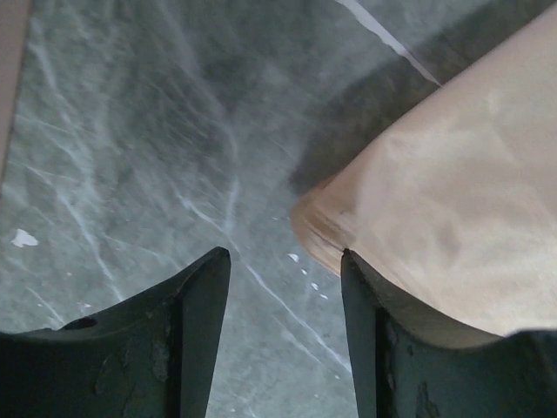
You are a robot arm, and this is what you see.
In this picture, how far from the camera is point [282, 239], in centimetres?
18.3 cm
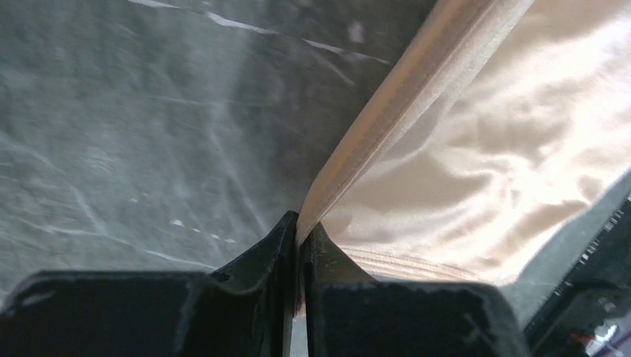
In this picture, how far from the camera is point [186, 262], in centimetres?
18.1 cm
